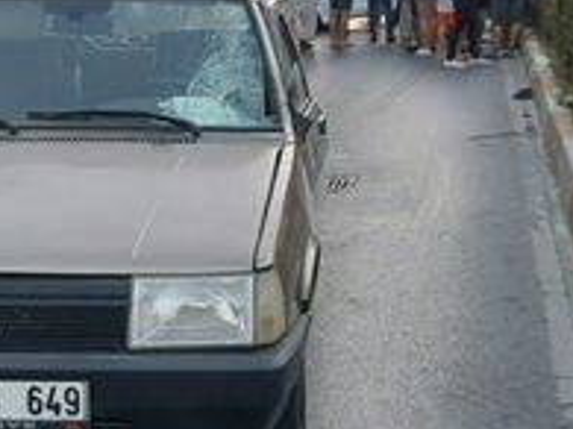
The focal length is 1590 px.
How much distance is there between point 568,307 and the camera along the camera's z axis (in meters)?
7.67

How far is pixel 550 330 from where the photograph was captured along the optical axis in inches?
284

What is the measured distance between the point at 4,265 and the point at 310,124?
196 centimetres

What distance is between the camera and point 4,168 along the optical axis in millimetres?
5009

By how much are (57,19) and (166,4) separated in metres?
0.42

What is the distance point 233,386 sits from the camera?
4392mm

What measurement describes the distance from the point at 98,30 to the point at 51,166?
951mm

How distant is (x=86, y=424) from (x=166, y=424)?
220mm

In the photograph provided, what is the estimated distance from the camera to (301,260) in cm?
502

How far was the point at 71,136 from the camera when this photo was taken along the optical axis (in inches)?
211

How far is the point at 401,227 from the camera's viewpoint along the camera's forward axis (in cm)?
959

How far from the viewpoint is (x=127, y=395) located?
4.36 metres

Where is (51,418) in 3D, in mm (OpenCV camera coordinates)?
(-649, 564, 4367)

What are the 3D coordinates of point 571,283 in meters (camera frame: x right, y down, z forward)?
(1.42, 0.34, 8.16)

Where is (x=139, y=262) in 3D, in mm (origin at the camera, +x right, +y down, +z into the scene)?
(-405, 134, 4359)

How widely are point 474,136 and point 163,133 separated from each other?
28.0 ft

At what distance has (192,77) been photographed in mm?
5731
